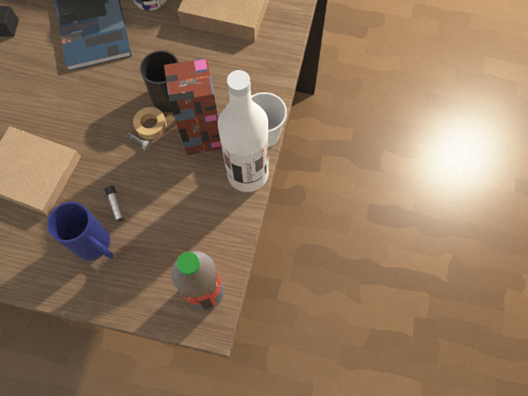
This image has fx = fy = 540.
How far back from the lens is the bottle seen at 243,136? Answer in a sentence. The distance from the camera to the bottle seen at 243,136 is 788 millimetres.
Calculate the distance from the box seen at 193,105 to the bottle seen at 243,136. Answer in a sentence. The estimated distance from the bottle seen at 243,136 to the box seen at 193,105 is 115 millimetres.
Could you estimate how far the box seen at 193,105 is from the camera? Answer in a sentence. The box seen at 193,105 has a depth from the camera of 847 millimetres.
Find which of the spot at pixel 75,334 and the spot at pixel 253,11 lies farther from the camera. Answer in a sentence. Looking at the spot at pixel 75,334 and the spot at pixel 253,11, the one further back is the spot at pixel 75,334.
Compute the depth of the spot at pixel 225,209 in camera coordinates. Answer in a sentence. Seen from the camera, the spot at pixel 225,209 lies at a depth of 962 millimetres.
